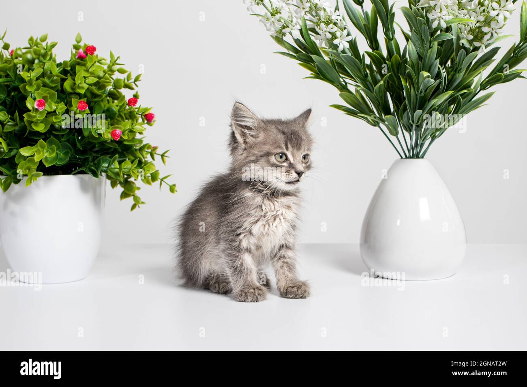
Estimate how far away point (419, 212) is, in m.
0.883
